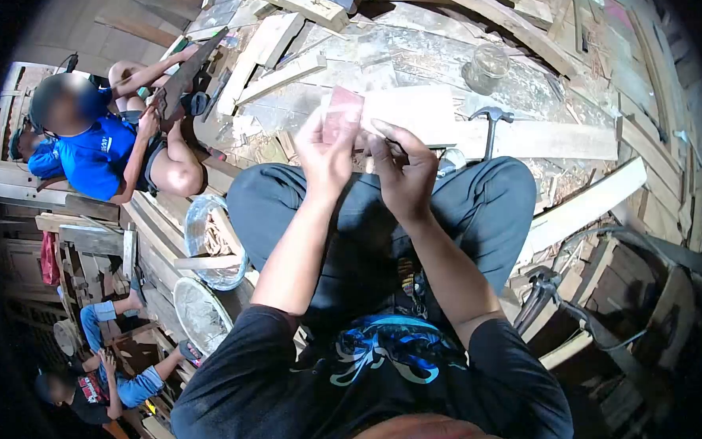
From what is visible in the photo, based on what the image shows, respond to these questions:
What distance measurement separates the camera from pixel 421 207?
274 millimetres

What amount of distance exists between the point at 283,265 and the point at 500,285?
40.1 centimetres

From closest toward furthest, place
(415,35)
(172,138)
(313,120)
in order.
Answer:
(313,120), (415,35), (172,138)

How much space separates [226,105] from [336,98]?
2.645 feet

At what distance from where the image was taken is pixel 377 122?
259mm

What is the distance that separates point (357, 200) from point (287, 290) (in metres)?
0.22

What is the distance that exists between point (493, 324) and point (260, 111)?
930mm

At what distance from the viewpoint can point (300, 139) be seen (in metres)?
0.27

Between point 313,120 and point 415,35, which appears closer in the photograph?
point 313,120

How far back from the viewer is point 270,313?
0.33 m

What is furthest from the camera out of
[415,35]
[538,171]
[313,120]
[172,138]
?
[172,138]

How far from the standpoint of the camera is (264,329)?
11.26 inches

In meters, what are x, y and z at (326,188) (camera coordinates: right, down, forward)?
(-0.030, -0.037, 0.291)

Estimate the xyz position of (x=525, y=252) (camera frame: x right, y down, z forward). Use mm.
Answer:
(503, 100, 562)

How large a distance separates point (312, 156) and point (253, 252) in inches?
8.61

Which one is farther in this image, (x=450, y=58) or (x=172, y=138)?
(x=172, y=138)

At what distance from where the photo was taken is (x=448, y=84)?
58.2cm

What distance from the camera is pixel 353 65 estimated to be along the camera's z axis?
0.68m

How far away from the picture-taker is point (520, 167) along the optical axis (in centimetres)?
34.7

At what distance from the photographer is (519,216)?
0.36 meters

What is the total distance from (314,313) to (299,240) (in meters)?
0.21

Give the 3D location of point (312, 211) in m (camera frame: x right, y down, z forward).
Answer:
(-0.049, -0.010, 0.305)
